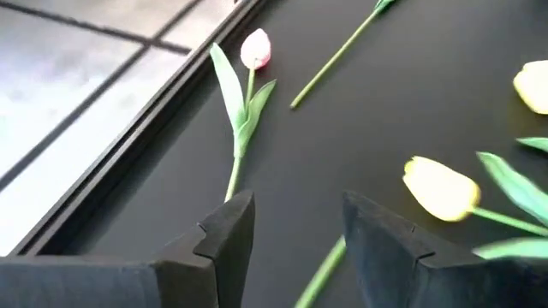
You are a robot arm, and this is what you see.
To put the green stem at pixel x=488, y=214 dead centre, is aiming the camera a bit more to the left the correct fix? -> no
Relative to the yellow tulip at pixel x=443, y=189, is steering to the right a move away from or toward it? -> toward
